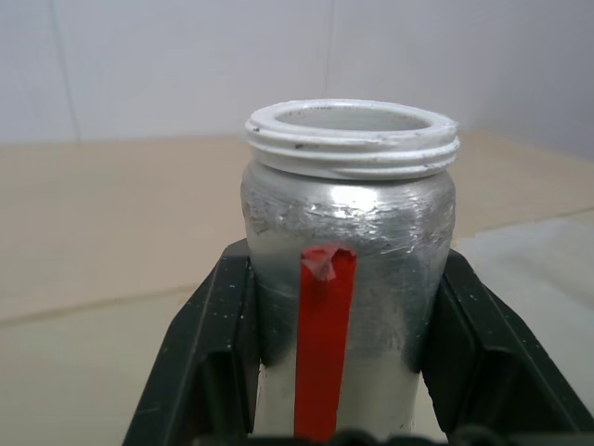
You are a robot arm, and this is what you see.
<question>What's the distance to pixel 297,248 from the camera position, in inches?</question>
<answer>2.5</answer>
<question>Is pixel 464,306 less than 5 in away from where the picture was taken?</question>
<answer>Yes.</answer>
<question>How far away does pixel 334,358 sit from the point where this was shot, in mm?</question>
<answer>65</answer>
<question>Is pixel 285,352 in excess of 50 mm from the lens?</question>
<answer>Yes.</answer>
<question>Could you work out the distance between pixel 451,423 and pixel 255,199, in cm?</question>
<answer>5.5</answer>
